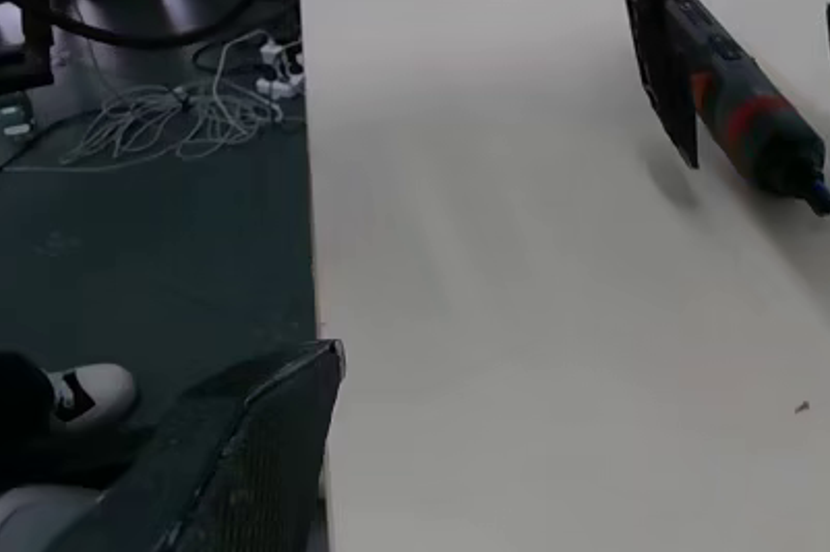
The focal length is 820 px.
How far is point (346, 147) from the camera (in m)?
0.408
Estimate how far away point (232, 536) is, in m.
0.070
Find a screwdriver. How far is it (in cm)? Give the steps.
Pixel: (779, 154)
Opposite edges: (712, 137), (772, 86)
Size in pixels = √((772 − 712)² + (137 − 86)²) = 79 px
True size ≈ 3.3 cm
Depth = focal length × true size / size in pixels = 820 × 3.3 / 79 = 34.3 cm
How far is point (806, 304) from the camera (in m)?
0.326
